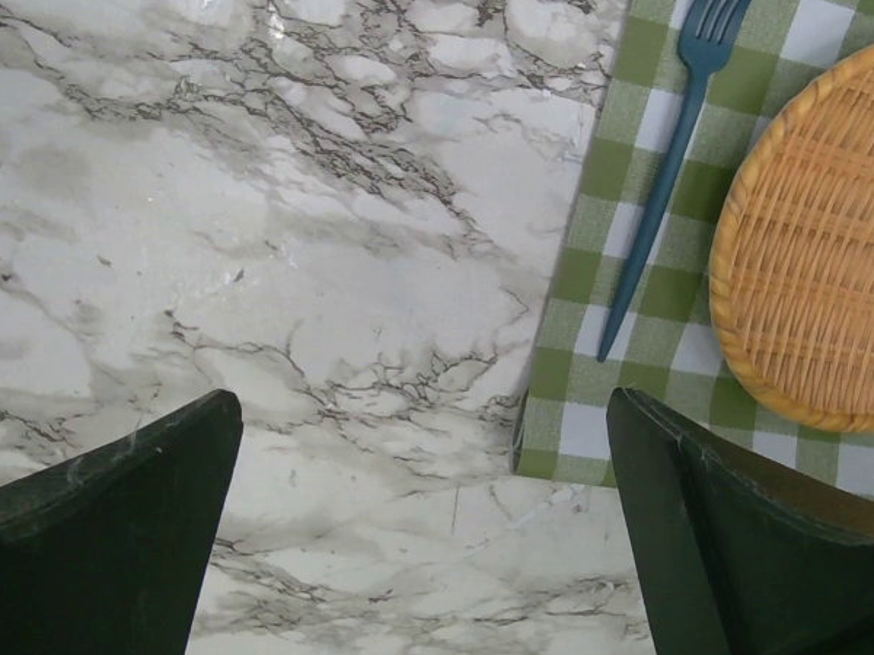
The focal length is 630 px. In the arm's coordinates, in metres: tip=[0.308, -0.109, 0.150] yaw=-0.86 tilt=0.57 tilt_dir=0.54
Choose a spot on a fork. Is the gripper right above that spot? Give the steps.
Fork: pixel (720, 6)
Where the gripper would land: (403, 271)
Gap right in the picture ≈ 0.127 m
Gap up in the picture ≈ 0.108 m
Picture right, in the arm's axes = (cos(yaw), sin(yaw)) = (cos(-0.86), sin(-0.86)) = (0.652, -0.758)
Picture up, in the arm's axes = (-sin(yaw), cos(yaw)) = (0.758, 0.652)
Move = gap right × picture right + gap up × picture up = 0.127 × (0.652, -0.758) + 0.108 × (0.758, 0.652) = (0.165, -0.026) m
Target = tip + move = (0.308, -0.109) + (0.165, -0.026) = (0.473, -0.135) m
Length of the move = √(0.165² + (-0.026)²) = 0.167 m
Lined up (within 0.02 m)? 0.167 ≥ 0.02, so no
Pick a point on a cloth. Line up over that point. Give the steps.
Cloth: pixel (826, 9)
Where the gripper would land: (403, 271)
Gap right in the picture ≈ 0.174 m
Gap up in the picture ≈ 0.109 m
Picture right, in the arm's axes = (cos(yaw), sin(yaw)) = (cos(-0.86), sin(-0.86)) = (0.652, -0.758)
Picture up, in the arm's axes = (-sin(yaw), cos(yaw)) = (0.758, 0.652)
Move = gap right × picture right + gap up × picture up = 0.174 × (0.652, -0.758) + 0.109 × (0.758, 0.652) = (0.196, -0.061) m
Target = tip + move = (0.308, -0.109) + (0.196, -0.061) = (0.504, -0.170) m
Length of the move = √(0.196² + (-0.061)²) = 0.205 m
Lined up before the move (within 0.02 m)? 0.205 ≥ 0.02, so no
